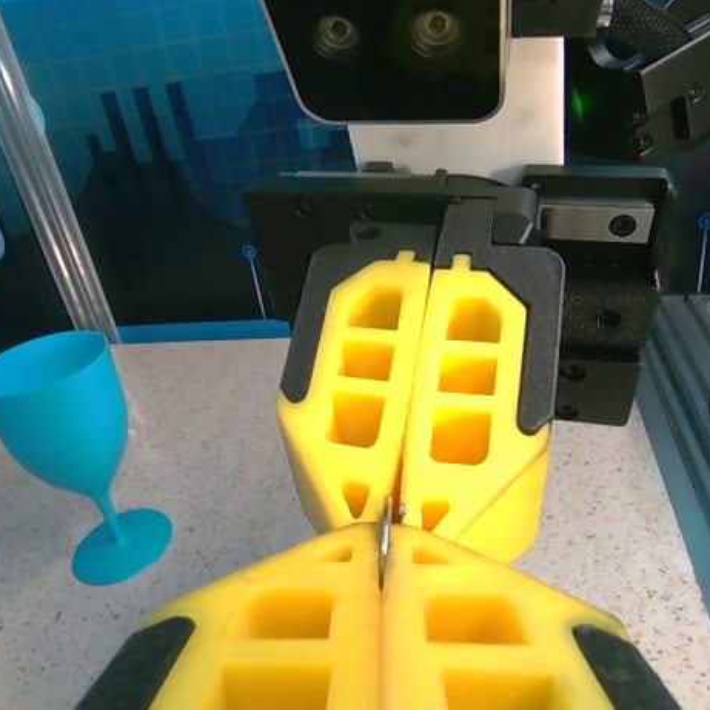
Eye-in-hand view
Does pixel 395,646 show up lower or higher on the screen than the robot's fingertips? Lower.
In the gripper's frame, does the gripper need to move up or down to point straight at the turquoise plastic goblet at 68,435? Down.
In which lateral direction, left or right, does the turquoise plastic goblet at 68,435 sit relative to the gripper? Left.
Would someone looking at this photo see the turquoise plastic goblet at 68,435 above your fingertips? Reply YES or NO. YES.
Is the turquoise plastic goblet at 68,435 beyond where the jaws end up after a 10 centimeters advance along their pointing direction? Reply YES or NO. YES.
